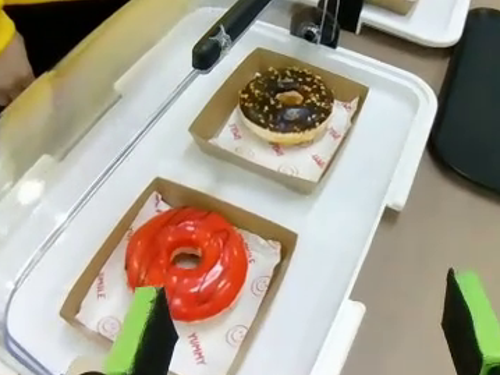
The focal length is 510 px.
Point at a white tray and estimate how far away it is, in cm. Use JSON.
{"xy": [433, 25], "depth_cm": 64.2}
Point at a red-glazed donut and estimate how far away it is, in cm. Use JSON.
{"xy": [205, 290], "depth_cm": 34.5}
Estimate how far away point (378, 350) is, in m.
0.361
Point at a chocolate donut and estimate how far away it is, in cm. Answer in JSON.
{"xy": [286, 103], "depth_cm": 49.6}
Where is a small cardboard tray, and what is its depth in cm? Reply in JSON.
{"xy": [220, 106], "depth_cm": 48.7}
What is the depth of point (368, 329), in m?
0.372
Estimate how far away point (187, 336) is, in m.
0.354
